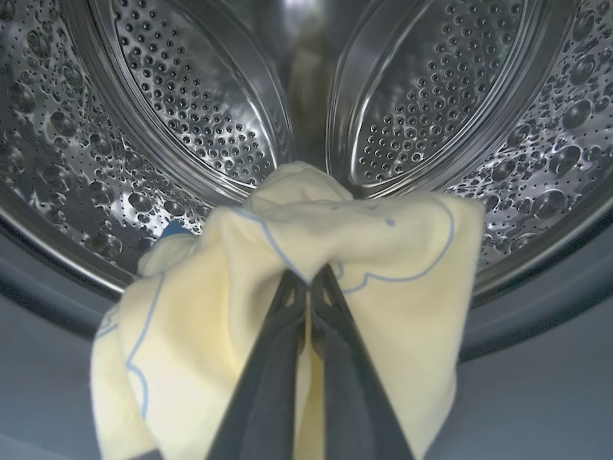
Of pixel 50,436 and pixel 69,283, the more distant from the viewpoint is pixel 69,283.
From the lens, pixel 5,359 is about 0.12 meters away.
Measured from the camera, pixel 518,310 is 0.13 meters away.
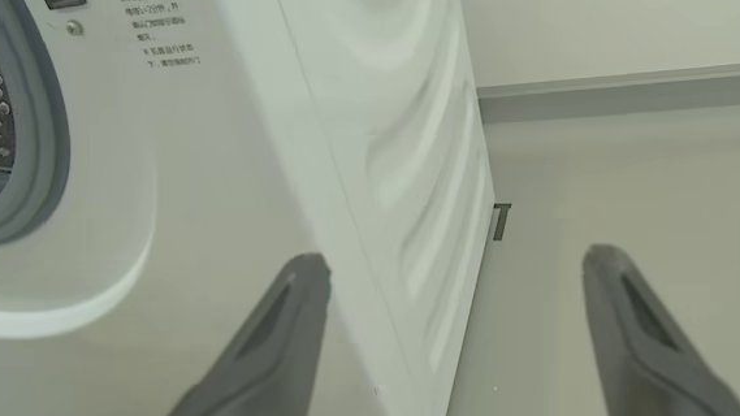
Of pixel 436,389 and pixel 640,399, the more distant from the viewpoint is pixel 436,389.
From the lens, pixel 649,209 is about 0.80 meters away.
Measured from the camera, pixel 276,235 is 0.39 meters away.
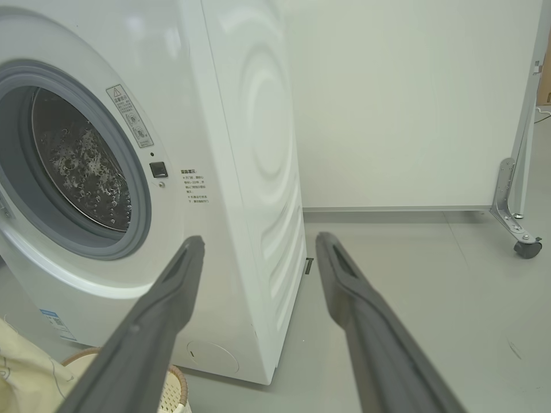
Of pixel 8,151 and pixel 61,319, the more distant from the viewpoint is pixel 61,319.
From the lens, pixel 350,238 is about 1.02 meters away.
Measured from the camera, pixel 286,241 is 0.67 meters away.
